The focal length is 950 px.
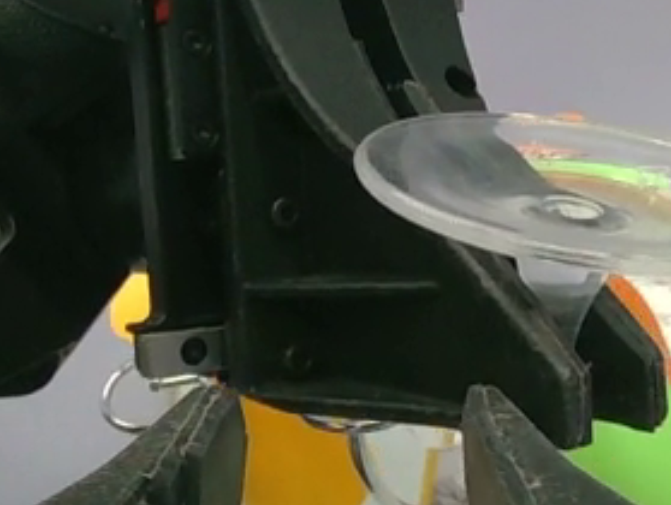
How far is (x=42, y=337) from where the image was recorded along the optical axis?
30.0 centimetres

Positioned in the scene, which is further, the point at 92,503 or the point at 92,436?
the point at 92,436

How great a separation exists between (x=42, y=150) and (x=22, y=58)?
29 mm

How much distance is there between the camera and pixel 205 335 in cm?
19.9

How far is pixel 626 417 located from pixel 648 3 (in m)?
0.767

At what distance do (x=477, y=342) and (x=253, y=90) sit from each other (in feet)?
0.234

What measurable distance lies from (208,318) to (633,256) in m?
0.105

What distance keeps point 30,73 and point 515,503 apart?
205 mm

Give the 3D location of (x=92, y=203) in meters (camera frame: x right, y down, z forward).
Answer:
(-0.071, -0.014, 0.281)

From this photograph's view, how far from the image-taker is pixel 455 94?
19.2cm

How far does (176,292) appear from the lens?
201mm

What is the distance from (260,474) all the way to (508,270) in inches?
16.56

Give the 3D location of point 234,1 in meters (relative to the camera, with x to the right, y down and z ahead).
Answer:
(-0.020, -0.049, 0.189)

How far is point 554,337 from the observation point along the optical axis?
0.470 ft

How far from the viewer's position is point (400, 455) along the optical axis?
688mm

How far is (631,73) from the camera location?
0.897 metres

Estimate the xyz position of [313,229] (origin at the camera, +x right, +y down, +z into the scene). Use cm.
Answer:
(-0.4, -0.4, 19.1)

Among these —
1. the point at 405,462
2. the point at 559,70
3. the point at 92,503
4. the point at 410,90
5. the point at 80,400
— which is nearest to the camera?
the point at 92,503

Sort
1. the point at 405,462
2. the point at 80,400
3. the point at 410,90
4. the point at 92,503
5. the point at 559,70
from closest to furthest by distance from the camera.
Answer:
the point at 92,503
the point at 410,90
the point at 405,462
the point at 80,400
the point at 559,70

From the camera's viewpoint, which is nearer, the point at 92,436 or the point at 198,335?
the point at 198,335

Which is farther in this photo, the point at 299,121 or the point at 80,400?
the point at 80,400

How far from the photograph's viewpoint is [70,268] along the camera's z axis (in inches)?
11.51

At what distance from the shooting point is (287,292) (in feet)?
0.612
